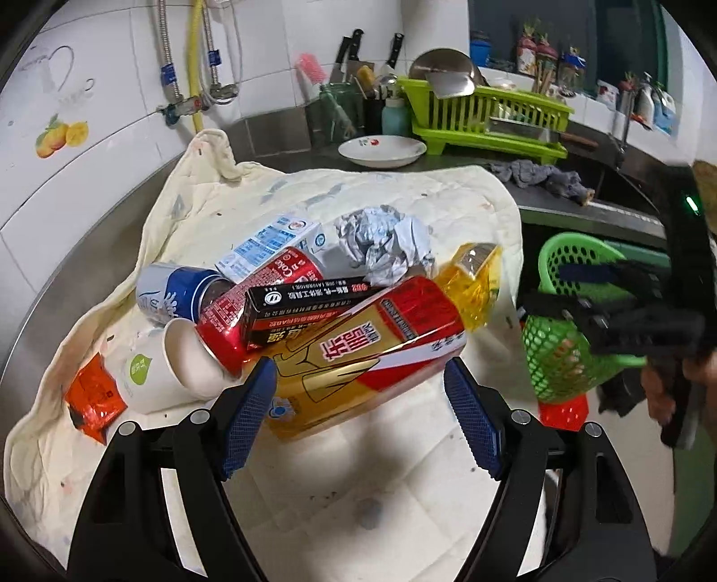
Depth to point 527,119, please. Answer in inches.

17.4 in

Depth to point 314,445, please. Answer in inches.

6.8 in

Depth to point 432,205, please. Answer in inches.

14.8 in

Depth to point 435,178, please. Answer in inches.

17.0 in

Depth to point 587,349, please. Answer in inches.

10.4 in

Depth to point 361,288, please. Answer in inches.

7.8 in

